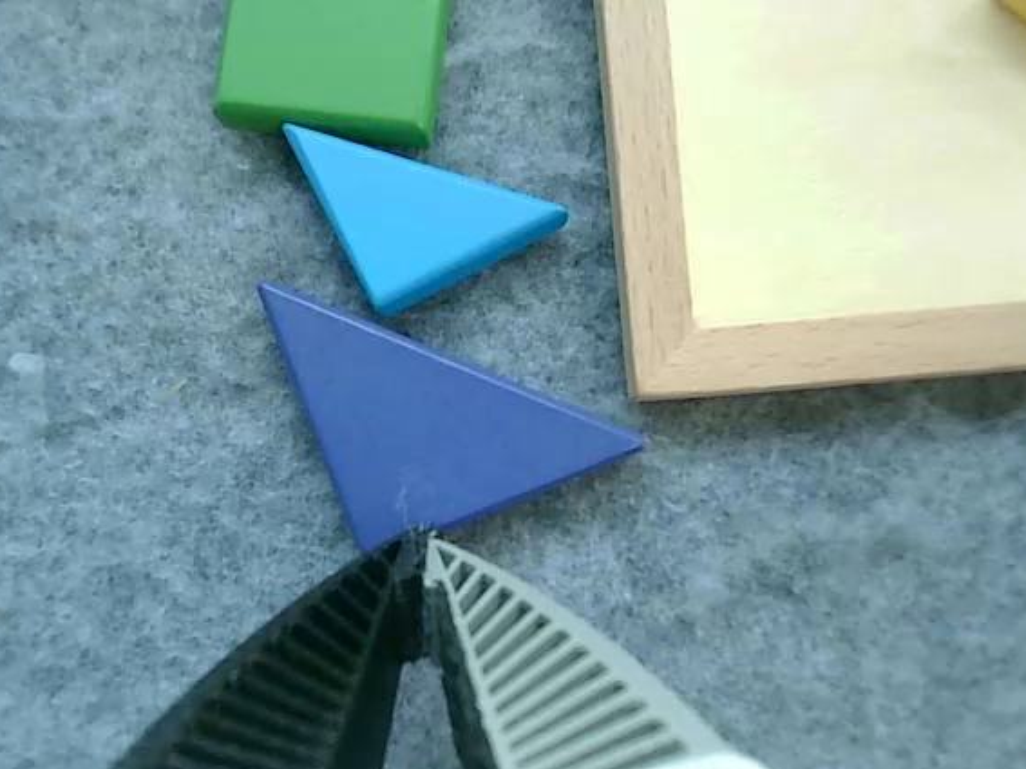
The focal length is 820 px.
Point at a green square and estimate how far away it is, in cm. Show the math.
Position in the image: (346, 67)
Endpoints: (223, 50), (440, 75)
Apparent size = √((440 - 223)² + (75 - 50)²) = 218 px
Actual size ≈ 3.5 cm
Depth = focal length · actual size / apparent size = 820 · 3.5 / 218 = 13.2 cm
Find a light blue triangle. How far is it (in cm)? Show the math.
Position in the image: (422, 227)
Endpoints: (383, 311), (427, 166)
Apparent size = √((427 - 383)² + (311 - 166)²) = 152 px
Actual size ≈ 2.4 cm
Depth = focal length · actual size / apparent size = 820 · 2.4 / 152 = 12.9 cm
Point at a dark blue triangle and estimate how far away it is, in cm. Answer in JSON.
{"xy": [435, 442], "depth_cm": 12.4}
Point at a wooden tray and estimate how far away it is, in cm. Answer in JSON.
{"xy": [827, 167], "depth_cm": 13.0}
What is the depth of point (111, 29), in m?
0.14
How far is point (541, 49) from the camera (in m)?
0.14
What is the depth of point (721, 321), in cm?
12.7
